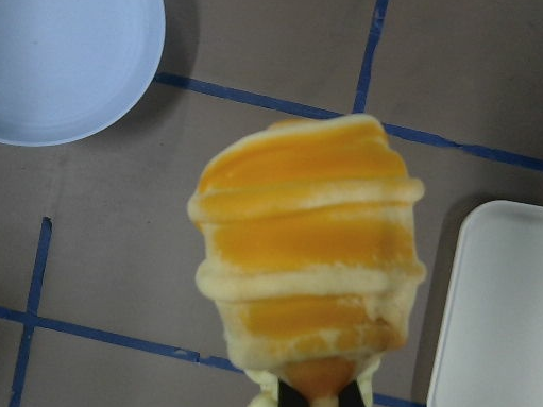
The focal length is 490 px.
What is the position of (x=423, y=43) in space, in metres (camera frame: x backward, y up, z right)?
(-0.429, 0.139, 0.132)

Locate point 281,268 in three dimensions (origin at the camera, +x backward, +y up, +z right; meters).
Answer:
(-0.122, -0.016, 0.002)

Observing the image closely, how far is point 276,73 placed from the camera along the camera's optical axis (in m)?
0.434

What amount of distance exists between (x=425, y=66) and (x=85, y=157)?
0.310 m

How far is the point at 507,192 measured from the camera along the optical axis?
0.437m

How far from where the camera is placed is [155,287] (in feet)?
1.475

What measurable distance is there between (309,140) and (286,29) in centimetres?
33.1

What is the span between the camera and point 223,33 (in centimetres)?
43.3

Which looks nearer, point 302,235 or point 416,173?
point 302,235

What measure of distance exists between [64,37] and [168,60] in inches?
3.60

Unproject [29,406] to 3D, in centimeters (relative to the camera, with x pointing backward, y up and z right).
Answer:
(-45.9, -19.0, -22.6)

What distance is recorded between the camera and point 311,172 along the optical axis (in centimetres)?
12.5

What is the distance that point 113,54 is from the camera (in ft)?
1.421

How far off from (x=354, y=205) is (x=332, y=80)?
0.330 m

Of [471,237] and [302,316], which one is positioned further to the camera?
[471,237]

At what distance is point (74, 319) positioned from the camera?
45.3 centimetres

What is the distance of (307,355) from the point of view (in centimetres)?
12.1

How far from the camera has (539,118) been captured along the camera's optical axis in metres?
0.432

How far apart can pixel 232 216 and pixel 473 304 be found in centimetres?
38.0

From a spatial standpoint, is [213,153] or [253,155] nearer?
[253,155]

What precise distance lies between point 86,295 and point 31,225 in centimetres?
8.0
